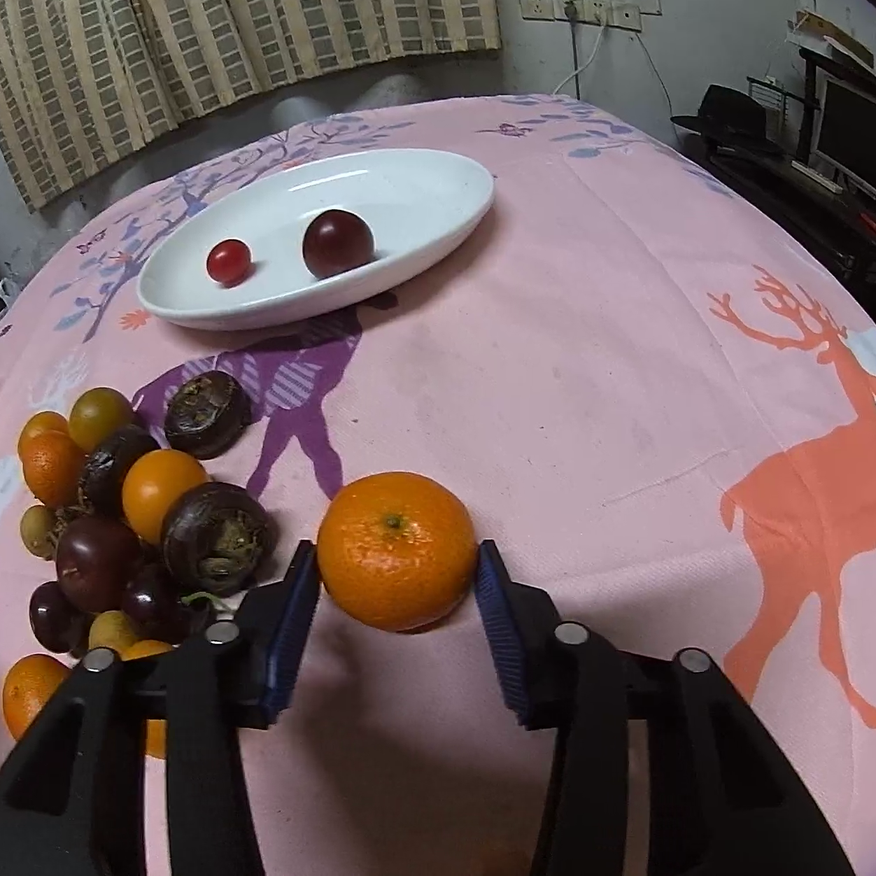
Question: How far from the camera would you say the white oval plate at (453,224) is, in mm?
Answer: Approximately 197mm.

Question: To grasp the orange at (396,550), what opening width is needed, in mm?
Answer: My estimate is 43mm.

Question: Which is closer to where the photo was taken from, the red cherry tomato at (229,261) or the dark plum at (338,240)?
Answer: Closer: the dark plum

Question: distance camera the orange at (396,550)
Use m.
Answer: 0.105m or so.

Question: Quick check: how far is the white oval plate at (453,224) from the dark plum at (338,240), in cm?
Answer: Close to 6.1cm.

